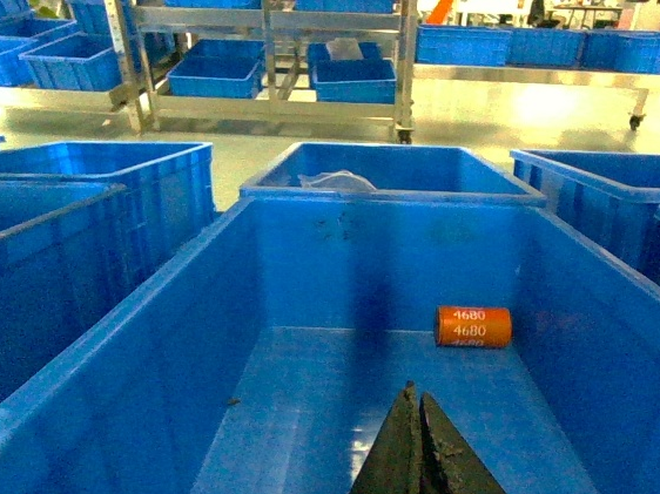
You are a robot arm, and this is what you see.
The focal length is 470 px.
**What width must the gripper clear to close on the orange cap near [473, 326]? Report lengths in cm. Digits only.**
4.3

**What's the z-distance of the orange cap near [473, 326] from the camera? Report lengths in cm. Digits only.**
51.9

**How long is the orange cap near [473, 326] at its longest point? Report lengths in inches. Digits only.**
3.3

